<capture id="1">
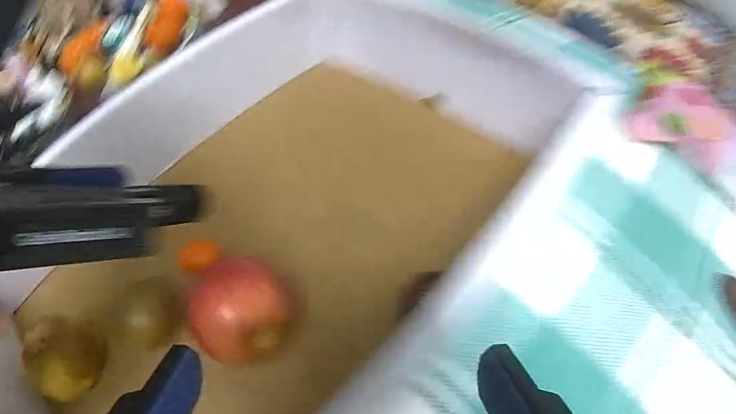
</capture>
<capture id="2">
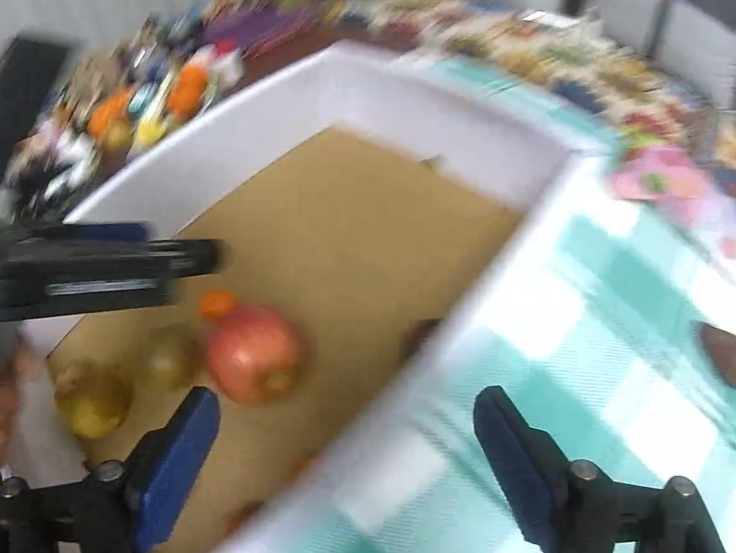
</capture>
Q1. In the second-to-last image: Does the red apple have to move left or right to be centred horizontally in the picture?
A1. right

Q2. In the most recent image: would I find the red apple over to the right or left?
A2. left

